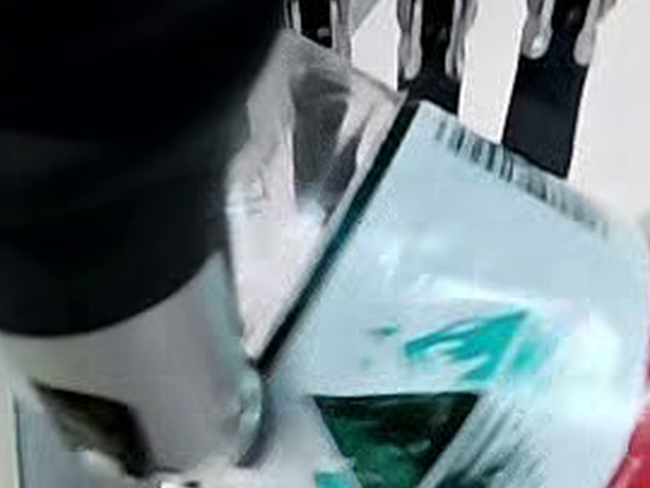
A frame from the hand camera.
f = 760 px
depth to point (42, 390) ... 7.3 centimetres
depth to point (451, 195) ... 10.5 centimetres
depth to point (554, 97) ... 15.4 centimetres
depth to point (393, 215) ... 10.3 centimetres
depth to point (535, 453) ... 9.8 centimetres
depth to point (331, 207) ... 10.3 centimetres
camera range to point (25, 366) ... 7.0 centimetres
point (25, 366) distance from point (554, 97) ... 11.9 centimetres
